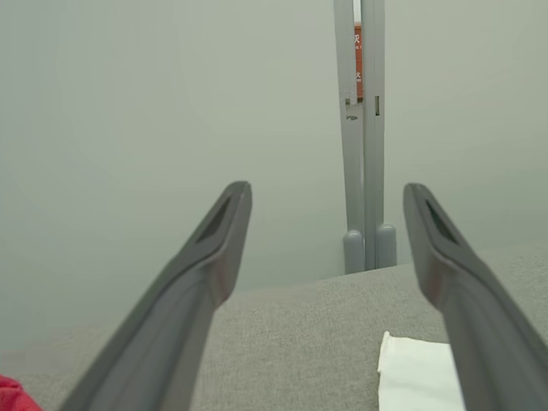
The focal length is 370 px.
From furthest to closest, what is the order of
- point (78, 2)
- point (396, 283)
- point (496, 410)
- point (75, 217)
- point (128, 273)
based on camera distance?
point (128, 273) → point (75, 217) → point (78, 2) → point (396, 283) → point (496, 410)

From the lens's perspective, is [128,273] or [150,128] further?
[128,273]

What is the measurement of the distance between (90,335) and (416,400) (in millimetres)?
329

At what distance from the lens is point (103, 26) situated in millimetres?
535

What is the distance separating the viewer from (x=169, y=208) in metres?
0.671

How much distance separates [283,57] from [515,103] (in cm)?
43.8

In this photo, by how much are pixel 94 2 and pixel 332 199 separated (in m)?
0.485

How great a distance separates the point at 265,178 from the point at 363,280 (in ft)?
0.983

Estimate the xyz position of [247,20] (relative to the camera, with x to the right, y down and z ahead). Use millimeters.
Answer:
(-40, -280, 540)

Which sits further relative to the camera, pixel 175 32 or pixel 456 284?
pixel 175 32

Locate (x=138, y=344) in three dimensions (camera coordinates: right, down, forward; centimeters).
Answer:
(-2.3, 2.3, 6.6)

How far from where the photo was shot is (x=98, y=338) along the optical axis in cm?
40.6

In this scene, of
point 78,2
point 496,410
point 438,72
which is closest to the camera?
point 496,410

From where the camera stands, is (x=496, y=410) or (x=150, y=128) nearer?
(x=496, y=410)

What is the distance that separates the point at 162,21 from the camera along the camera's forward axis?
536 mm

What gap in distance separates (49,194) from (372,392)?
1.944 ft

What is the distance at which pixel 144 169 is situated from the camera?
0.636 meters

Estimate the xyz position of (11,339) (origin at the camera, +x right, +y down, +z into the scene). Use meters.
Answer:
(-0.501, 0.257, 0.770)

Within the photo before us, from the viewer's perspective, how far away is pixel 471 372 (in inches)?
2.57

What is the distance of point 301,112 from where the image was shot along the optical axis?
60.9 centimetres

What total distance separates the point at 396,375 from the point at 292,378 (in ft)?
0.274

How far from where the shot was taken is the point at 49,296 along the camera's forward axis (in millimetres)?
734

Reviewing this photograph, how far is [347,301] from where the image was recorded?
384 millimetres
